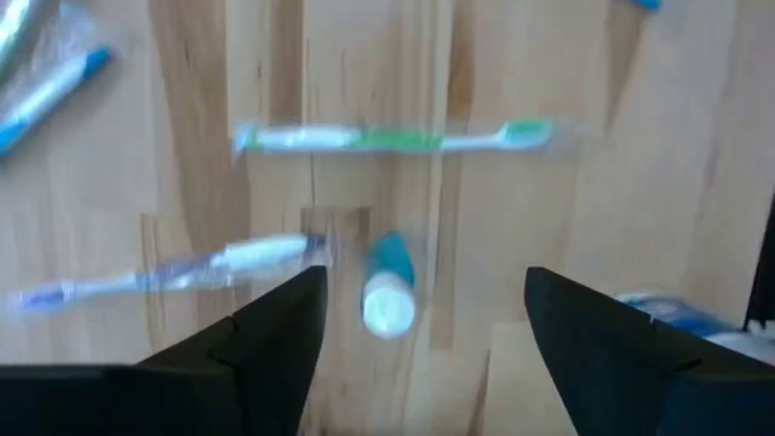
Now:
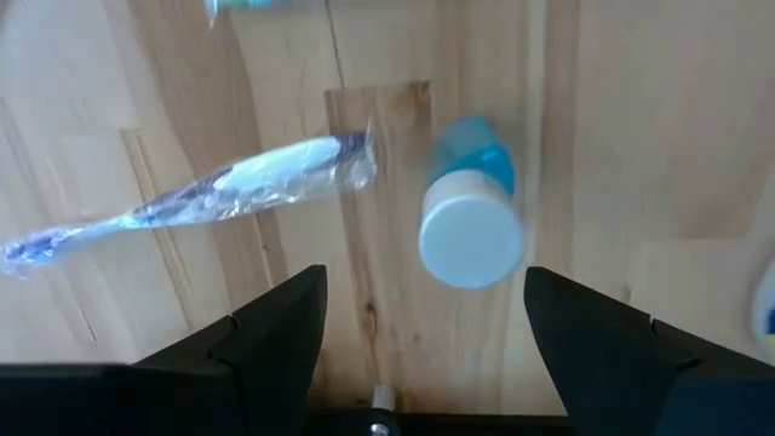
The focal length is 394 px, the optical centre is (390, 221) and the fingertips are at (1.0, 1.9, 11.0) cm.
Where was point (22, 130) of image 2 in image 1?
[56, 204]
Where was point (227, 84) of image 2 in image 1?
[233, 194]
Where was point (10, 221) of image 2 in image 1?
[17, 273]
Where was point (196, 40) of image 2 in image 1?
[218, 166]
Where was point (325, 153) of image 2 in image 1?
[296, 247]
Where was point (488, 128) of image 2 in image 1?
[405, 241]
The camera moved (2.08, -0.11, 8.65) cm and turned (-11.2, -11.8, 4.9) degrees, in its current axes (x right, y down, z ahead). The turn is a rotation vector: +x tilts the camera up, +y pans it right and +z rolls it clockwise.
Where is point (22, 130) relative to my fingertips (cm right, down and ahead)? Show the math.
In image 1: (56, 204)
Lens distortion: small
Without the rotation = (56, 204) rotated by (11.2, 11.8, -4.9) degrees = (168, 155)
Shift in x = 168 - 22 = 146 px
Pixels from centre = 168 - 390 = -222 px
Depth = (focal length * move right - pixels from centre * move ahead) / shift = (394 * 2.08 - (-222) * 8.65) / 146 = (819.52 - (-1920.3)) / 146 = 2739.82 / 146 = 18.8 cm
Right of the camera: about -17.8 cm
Down from the camera: about -4.4 cm
Offset = (right, down, depth) - fingertips = (-17.8, -4.4, 18.8) - (1.0, 1.9, 11.0) = (-18.8, -6.3, 7.8) cm
Would the fingertips close on that exact spot? no
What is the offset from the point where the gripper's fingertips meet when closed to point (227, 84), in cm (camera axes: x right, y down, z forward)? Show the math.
In image 1: (233, 194)
Lens distortion: small
Without the rotation = (233, 194) rotated by (11.2, 11.8, -4.9) degrees = (313, 128)
Shift in x = 313 - 227 = 86 px
Pixels from centre = 313 - 390 = -77 px
Depth = (focal length * move right - pixels from centre * move ahead) / shift = (394 * 2.08 - (-77) * 8.65) / 86 = (819.52 - (-666.05)) / 86 = 1485.57 / 86 = 17.3 cm
Right of the camera = (x - centre x) * depth / focal length = (227 - 390) * 17.3 / 394 = -7.2 cm
Down from the camera = (y - centre y) * depth / focal length = (84 - 221) * 17.3 / 394 = -6.0 cm
Offset = (right, down, depth) - fingertips = (-7.2, -6.0, 17.3) - (1.0, 1.9, 11.0) = (-8.2, -7.9, 6.3) cm
Would the fingertips close on that exact spot? no
